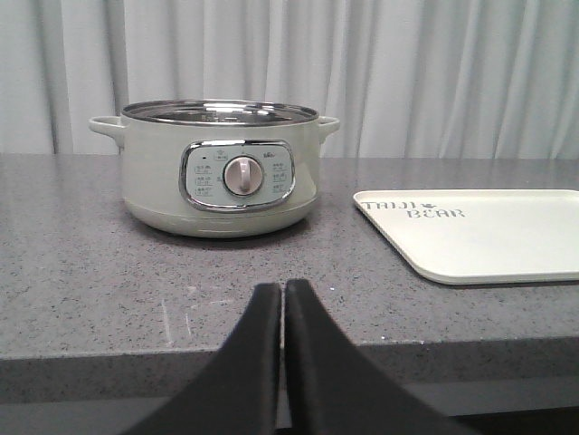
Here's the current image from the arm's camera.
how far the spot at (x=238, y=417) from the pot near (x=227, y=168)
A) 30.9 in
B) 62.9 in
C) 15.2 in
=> C
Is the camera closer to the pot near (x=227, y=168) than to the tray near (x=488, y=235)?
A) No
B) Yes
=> B
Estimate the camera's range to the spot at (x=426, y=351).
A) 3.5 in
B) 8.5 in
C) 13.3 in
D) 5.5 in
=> C
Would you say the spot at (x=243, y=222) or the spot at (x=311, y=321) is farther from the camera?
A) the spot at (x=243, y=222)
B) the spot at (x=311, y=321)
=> A
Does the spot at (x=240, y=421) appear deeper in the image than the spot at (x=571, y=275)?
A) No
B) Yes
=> A
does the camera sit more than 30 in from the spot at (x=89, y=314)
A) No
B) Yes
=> A
